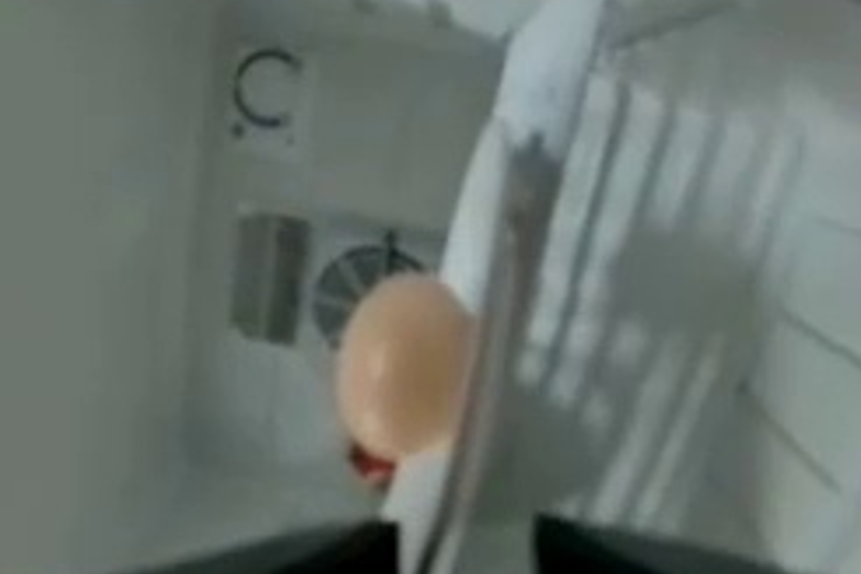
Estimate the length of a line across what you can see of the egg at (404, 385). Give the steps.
Real size ≈ 5.6 cm
Edge pixels: (404, 271), (404, 460)
Size in the image = 460 - 271 = 189 px
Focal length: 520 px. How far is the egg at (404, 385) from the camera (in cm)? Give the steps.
Distance from the camera = focal length * real size / size in the image = 520 * 5.6 / 189 = 15.4 cm
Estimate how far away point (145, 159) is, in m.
0.246
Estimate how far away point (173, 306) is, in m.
0.314
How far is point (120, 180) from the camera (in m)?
0.229
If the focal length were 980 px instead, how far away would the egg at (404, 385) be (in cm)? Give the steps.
Distance from the camera = focal length * real size / size in the image = 980 * 5.6 / 189 = 29.0 cm
